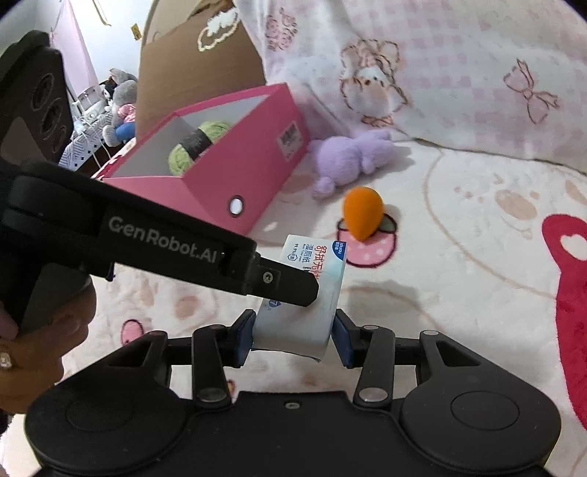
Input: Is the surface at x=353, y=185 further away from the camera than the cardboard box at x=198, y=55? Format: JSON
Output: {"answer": false}
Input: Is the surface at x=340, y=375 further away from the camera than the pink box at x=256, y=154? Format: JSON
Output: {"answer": false}
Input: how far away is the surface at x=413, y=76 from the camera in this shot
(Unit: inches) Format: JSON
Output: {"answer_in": 10.2}
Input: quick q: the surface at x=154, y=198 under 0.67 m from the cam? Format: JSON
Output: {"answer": true}
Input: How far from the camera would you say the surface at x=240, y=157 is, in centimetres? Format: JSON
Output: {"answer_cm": 28.4}
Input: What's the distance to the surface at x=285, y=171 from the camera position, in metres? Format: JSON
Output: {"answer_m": 0.355}
